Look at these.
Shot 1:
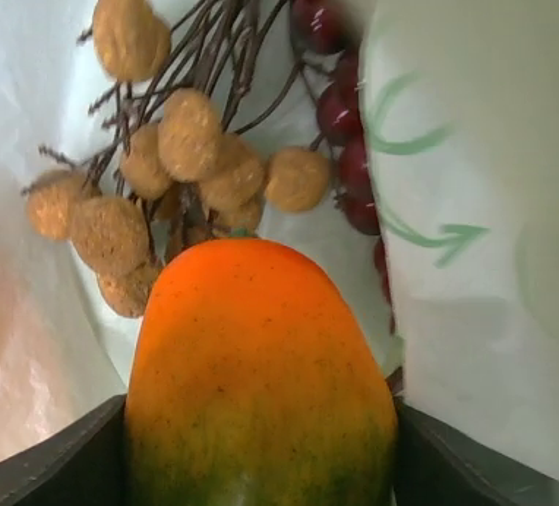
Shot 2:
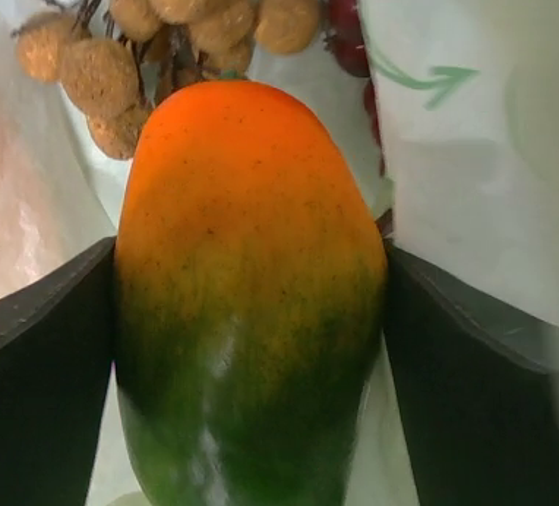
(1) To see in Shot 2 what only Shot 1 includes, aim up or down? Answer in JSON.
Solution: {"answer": "up"}
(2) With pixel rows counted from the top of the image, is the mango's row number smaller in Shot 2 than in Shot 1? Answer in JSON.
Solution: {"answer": "yes"}
